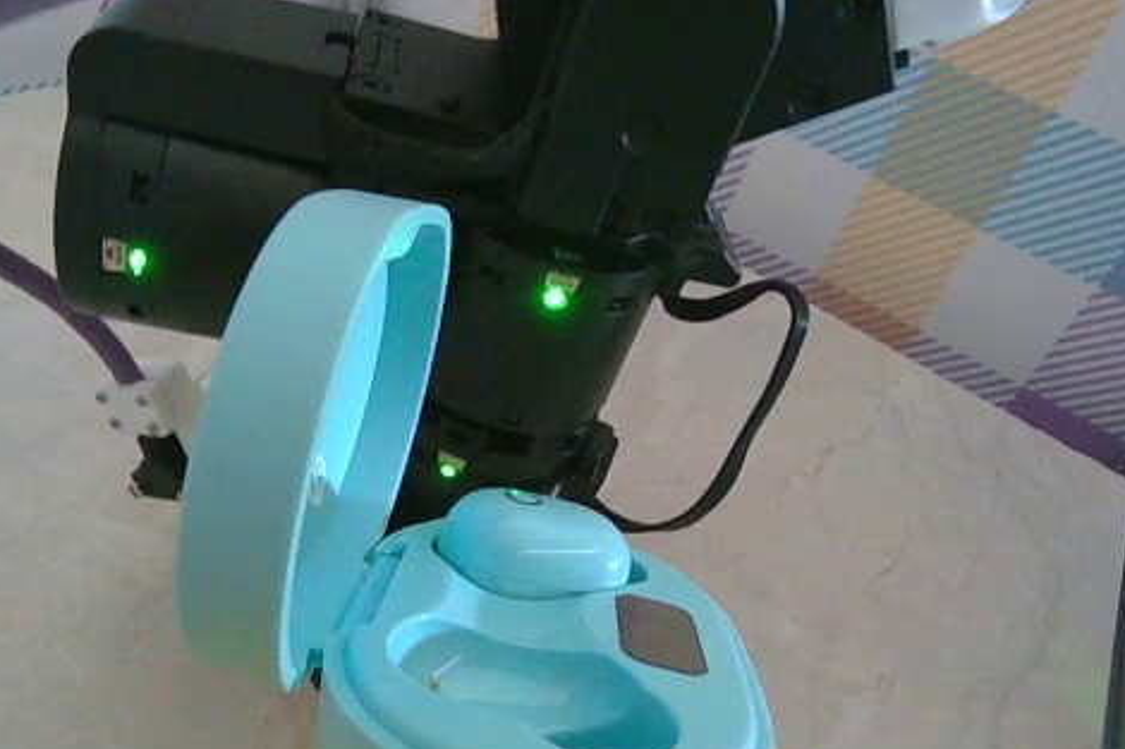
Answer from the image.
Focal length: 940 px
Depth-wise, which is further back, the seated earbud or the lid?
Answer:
The seated earbud.
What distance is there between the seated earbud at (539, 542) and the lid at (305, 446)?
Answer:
0.036 m.
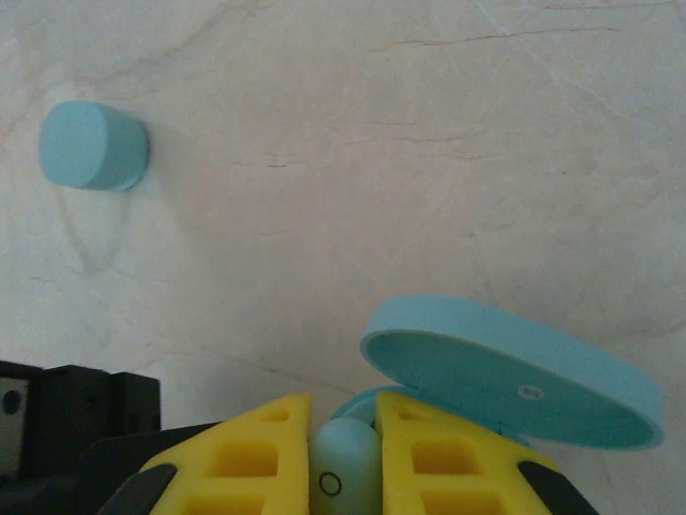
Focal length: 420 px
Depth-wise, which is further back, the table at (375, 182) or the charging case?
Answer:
The table.
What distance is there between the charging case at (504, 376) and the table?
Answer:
0.081 m.
